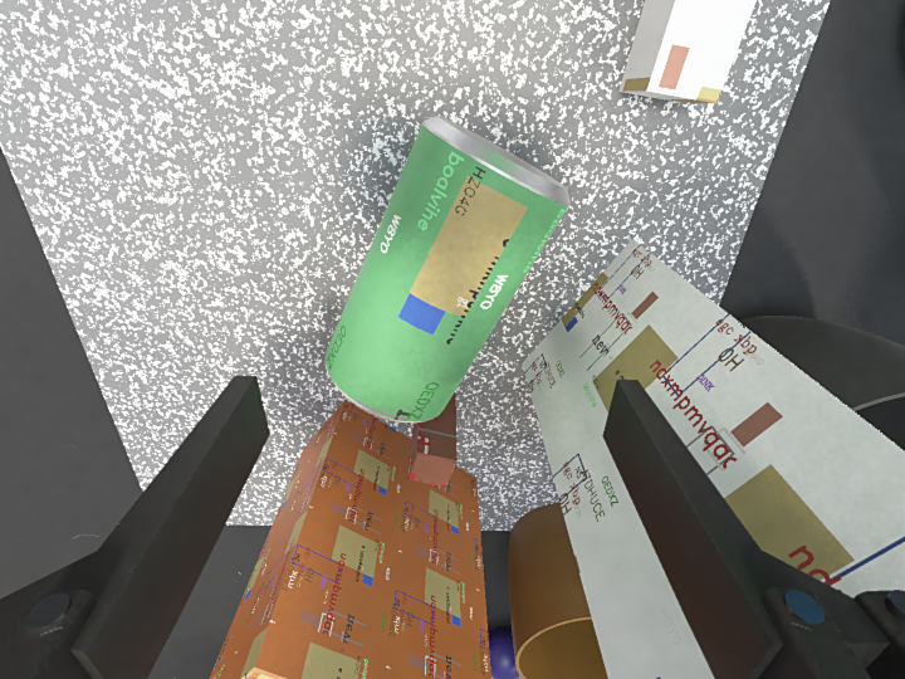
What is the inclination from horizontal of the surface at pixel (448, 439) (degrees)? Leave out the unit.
90

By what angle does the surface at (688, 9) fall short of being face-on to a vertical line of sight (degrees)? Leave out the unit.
0

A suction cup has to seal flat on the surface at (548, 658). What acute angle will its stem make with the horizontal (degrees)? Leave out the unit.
1

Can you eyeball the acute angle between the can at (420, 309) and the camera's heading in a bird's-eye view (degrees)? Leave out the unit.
28

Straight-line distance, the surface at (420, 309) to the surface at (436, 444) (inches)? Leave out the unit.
3.3

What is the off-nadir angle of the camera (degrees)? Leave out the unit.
29

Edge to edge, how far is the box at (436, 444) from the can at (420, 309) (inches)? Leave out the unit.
0.5

